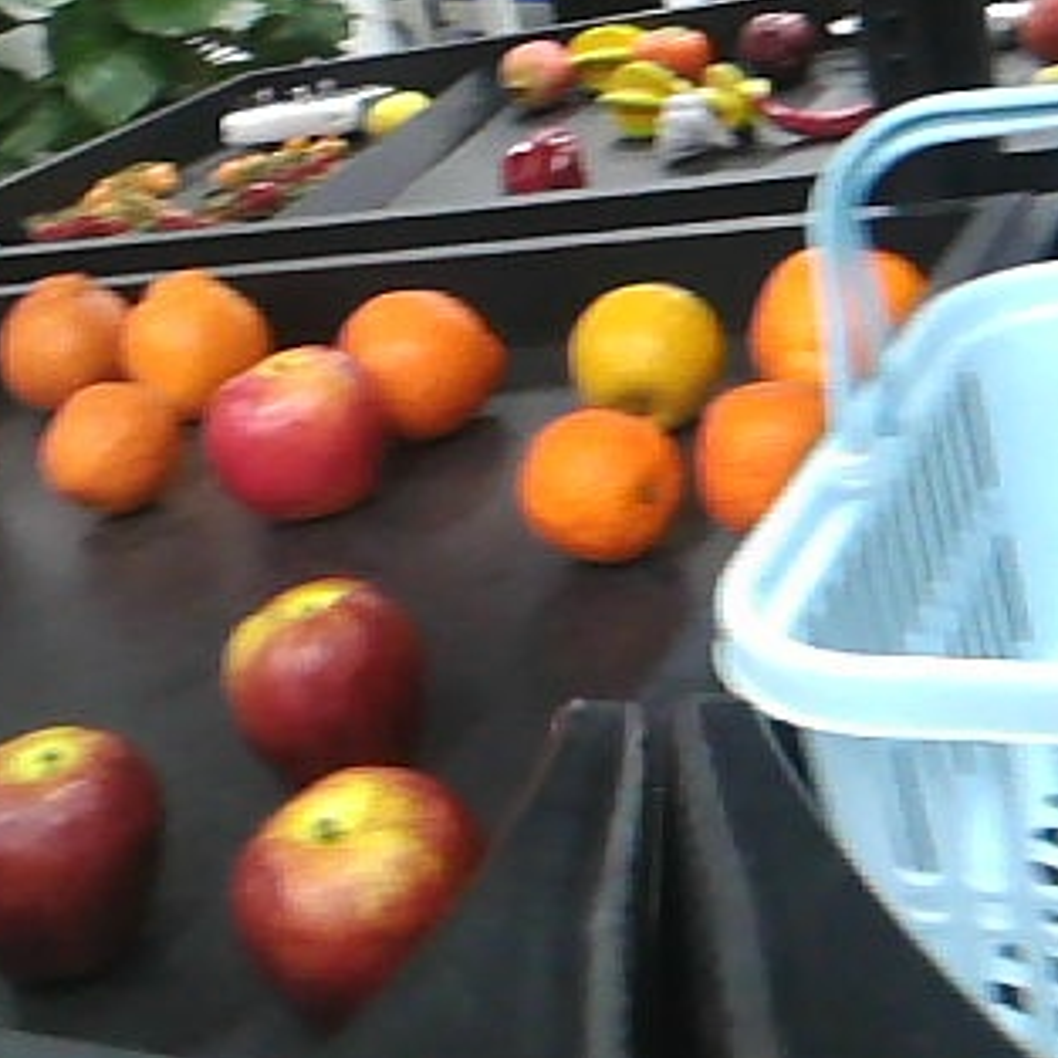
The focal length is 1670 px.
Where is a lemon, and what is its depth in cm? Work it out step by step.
Location: (647, 343)
Edges: (572, 325), (721, 373)
Apparent span = sqrt((721 - 572)^2 + (373 - 325)^2) = 157 px
True span ≈ 8.6 cm
Distance from the camera = focal length * true span / apparent span = 1670 * 8.6 / 157 = 91.5 cm
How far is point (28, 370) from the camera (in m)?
1.188
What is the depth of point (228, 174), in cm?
181.9
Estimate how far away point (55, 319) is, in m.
1.187
